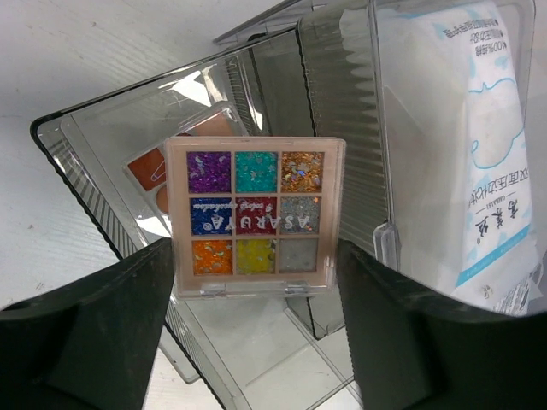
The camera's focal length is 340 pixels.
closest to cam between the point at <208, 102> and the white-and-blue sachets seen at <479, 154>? The white-and-blue sachets seen at <479, 154>
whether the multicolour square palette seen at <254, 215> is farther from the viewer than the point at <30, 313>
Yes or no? Yes
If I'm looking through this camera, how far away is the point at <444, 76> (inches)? 5 inches
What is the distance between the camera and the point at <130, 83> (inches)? 9 inches
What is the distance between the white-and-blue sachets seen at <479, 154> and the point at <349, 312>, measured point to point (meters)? 0.09 meters
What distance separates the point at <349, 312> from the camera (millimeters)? 123 millimeters
